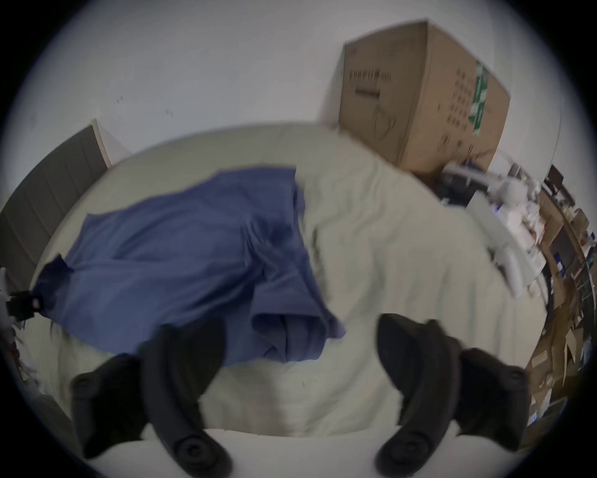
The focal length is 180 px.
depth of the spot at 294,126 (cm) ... 71.5
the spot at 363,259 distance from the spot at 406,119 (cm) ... 43.3
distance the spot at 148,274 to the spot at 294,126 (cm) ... 80.1
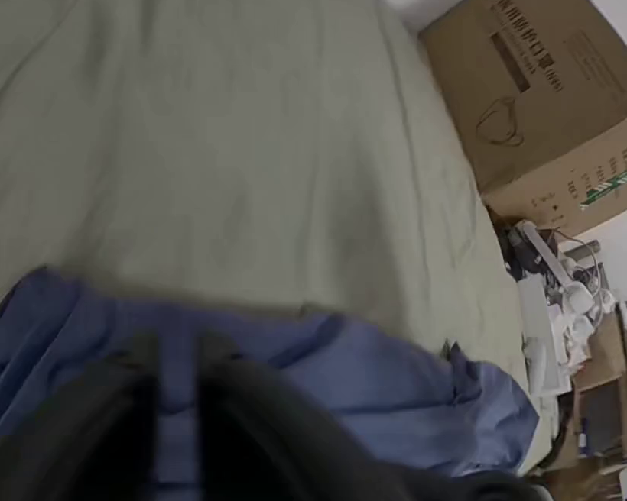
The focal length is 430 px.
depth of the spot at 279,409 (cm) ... 8.2
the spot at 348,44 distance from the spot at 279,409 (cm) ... 66.7
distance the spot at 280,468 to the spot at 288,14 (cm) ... 56.1
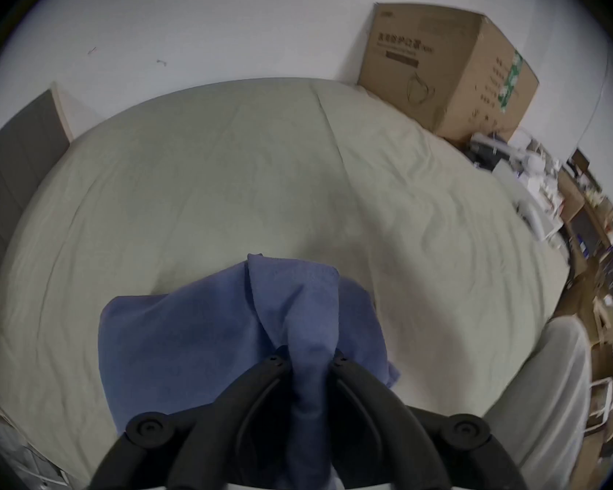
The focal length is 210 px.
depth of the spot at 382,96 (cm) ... 71.7
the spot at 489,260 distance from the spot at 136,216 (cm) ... 52.4
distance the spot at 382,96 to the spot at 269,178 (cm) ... 80.6
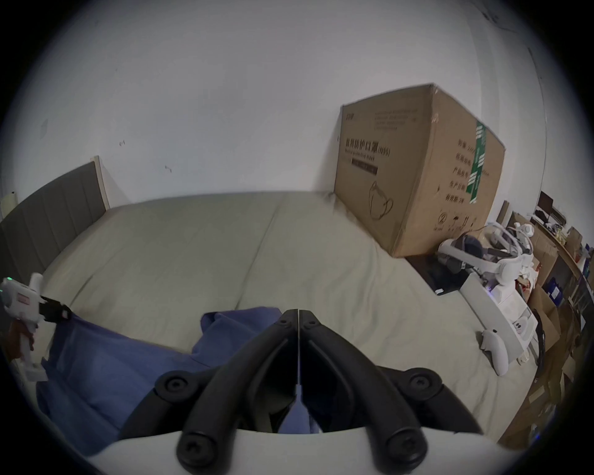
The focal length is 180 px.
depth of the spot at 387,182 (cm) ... 48.0
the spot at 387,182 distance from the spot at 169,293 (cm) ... 64.6
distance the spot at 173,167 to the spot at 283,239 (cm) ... 77.8
